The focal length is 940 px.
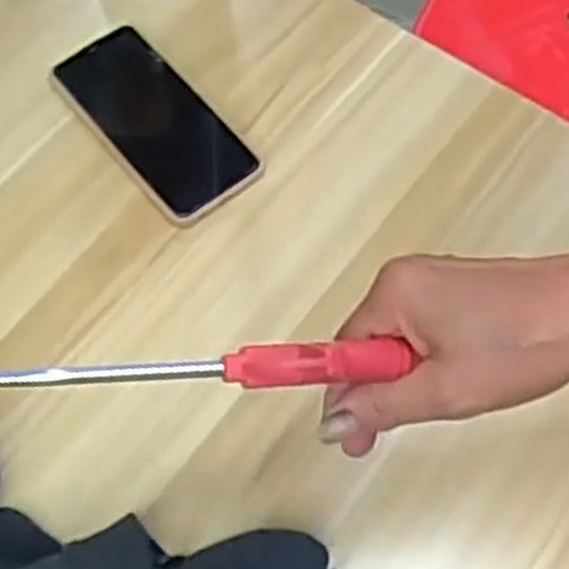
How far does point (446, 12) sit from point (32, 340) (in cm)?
61.4

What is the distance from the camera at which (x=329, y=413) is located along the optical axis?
1.324ft

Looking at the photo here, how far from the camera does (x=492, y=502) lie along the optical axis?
57.3 cm

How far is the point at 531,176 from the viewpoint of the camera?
65.5 centimetres

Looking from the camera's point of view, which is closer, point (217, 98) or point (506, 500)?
point (506, 500)

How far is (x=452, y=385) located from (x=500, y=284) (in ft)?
0.15

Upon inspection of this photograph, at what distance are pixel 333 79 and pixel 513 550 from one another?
0.34 metres

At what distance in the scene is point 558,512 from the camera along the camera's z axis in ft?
1.87

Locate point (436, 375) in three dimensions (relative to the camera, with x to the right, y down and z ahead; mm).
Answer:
(59, 35, 376)

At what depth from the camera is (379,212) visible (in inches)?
25.30

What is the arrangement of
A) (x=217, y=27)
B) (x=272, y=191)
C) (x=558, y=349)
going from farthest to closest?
(x=217, y=27)
(x=272, y=191)
(x=558, y=349)

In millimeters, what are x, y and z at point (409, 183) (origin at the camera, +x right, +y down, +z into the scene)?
(86, -70, 650)

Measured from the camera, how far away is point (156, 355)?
61.7 centimetres

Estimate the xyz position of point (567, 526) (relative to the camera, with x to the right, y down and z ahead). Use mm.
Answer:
(162, 139, 564)

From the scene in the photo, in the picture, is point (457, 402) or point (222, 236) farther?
point (222, 236)

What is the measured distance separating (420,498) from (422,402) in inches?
8.08

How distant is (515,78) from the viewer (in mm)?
988

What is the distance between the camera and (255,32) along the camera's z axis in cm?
70.7

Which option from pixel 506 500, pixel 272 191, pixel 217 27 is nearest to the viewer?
pixel 506 500

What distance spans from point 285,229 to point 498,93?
193mm

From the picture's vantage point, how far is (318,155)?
64.7cm

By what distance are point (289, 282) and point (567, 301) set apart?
287 mm
